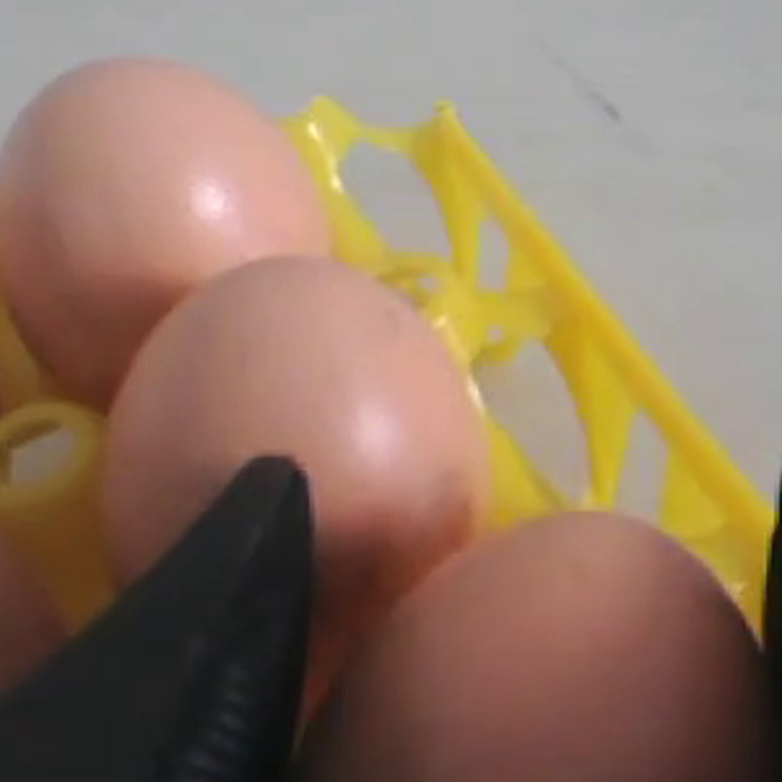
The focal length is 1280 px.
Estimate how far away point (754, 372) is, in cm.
21.3
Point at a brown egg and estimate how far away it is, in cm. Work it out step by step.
Position in the image: (144, 183)
Edge pixels: (3, 295), (264, 114)
Size in pixels = √((264 − 3)² + (295 − 114)²) = 318 px
Physical size ≈ 3.9 cm
Distance from the camera = focal length × physical size ÷ size in pixels = 1280 × 3.9 ÷ 318 = 15.7 cm
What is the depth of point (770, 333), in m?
0.219
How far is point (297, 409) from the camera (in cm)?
12.1
